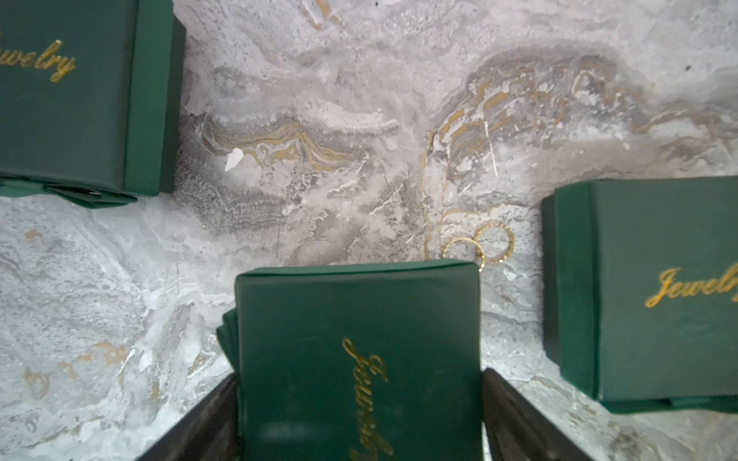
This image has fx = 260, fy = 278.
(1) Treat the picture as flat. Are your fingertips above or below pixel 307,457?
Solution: In the picture, the fingertips are above pixel 307,457.
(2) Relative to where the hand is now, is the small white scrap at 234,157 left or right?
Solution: Left, I think.
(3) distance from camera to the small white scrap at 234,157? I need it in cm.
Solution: 13.5 cm, roughly.
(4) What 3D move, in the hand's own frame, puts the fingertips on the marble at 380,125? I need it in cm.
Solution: Travel 0.9 cm right, 7.5 cm up and 8.1 cm forward.
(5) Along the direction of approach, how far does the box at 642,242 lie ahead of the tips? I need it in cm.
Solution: About 2.7 cm along the axis.
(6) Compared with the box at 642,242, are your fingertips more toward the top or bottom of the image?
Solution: The fingertips are closer to the bottom edge than the box at 642,242.
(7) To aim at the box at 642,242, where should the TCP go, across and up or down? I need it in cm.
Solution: Correction is 10.9 cm right and 4.0 cm up.
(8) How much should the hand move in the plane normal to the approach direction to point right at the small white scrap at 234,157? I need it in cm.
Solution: Aligning the claw with the small white scrap at 234,157 in gripper coordinates takes 6.6 cm left and 6.1 cm up.
